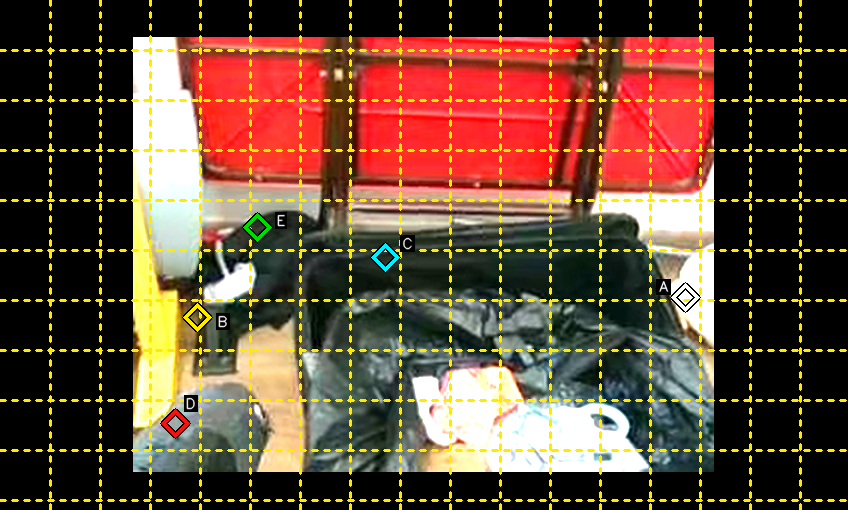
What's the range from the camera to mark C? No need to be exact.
~100 centimetres

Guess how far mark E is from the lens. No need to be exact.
~131 centimetres

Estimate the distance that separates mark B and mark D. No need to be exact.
~117 centimetres

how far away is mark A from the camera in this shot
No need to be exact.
~127 centimetres

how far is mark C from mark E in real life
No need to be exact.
~39 centimetres

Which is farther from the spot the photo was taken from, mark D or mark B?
Mark B

